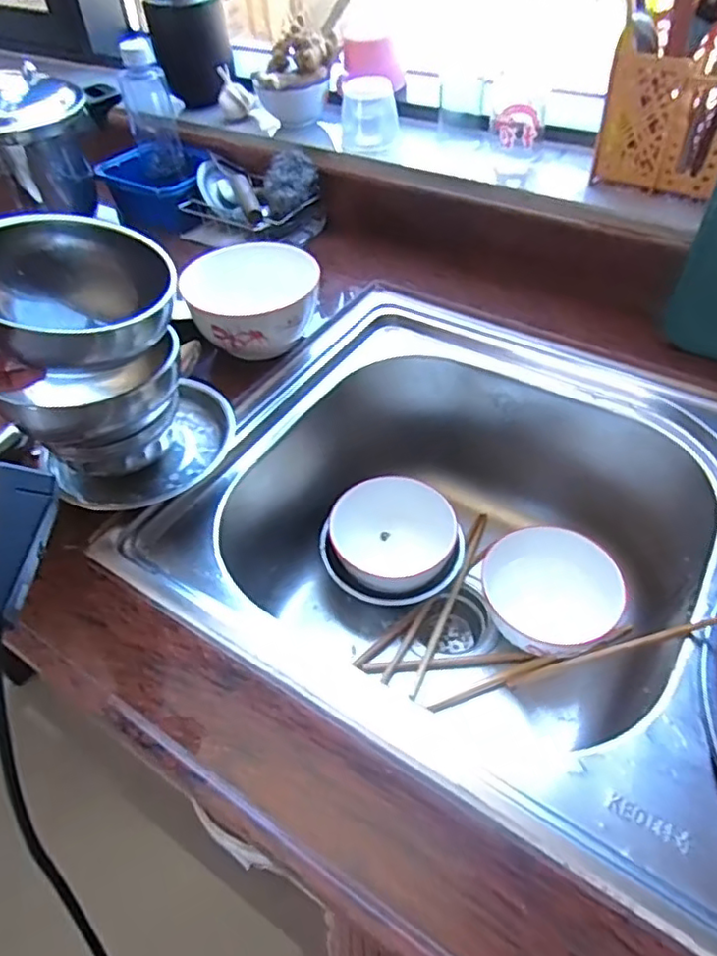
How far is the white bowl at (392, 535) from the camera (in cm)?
67.9
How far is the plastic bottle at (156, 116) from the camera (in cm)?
78.2
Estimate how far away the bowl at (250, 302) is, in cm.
58.9
